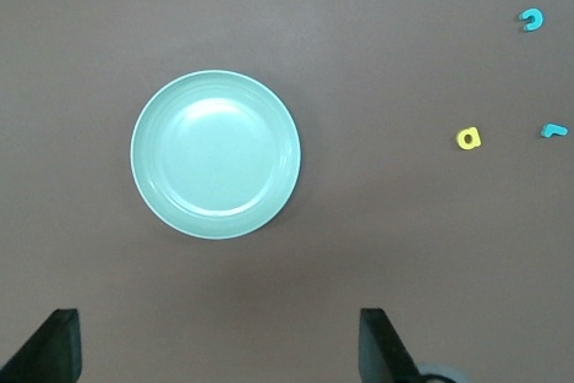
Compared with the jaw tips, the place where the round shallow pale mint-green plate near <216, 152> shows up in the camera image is higher.
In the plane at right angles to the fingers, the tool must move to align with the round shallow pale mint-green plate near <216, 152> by 32 mm left and 12 mm up.
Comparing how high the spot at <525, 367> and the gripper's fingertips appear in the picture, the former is lower.
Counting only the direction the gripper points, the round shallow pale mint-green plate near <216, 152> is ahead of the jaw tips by 406 mm.
